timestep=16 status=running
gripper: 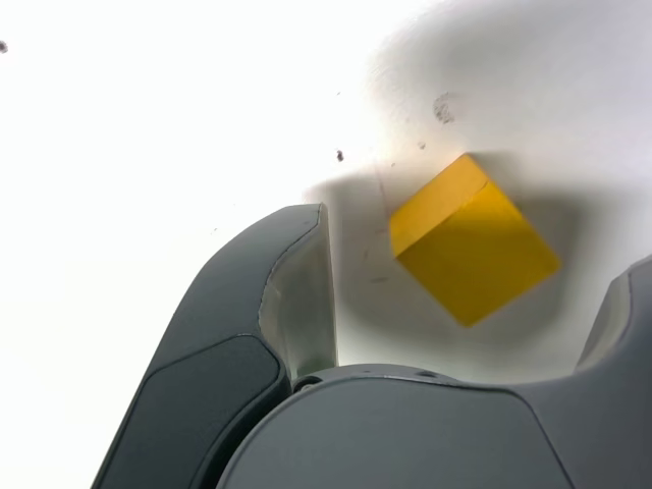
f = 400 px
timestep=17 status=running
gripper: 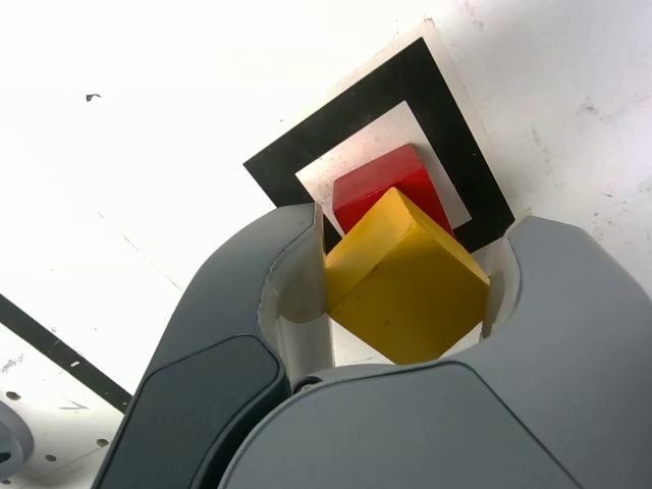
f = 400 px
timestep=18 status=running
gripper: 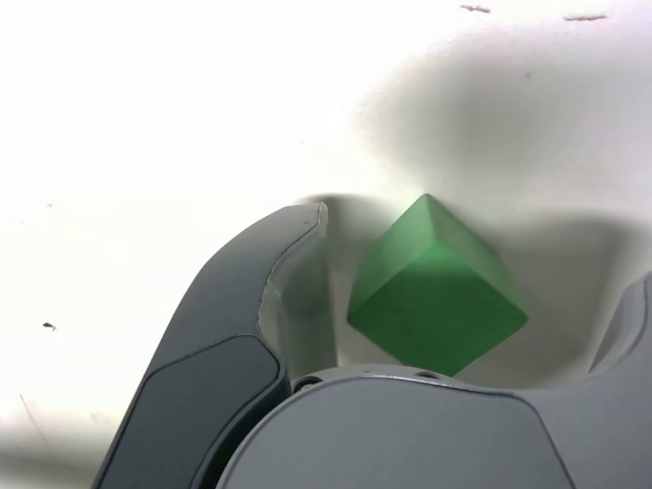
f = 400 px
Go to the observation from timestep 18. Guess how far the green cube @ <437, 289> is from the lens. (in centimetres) ~11 centimetres.
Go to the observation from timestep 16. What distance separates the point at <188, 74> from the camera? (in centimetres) ~15 centimetres.
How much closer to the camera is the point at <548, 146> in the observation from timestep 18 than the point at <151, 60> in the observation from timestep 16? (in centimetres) 2 centimetres.
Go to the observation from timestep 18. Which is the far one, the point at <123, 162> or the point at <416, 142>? The point at <123, 162>.
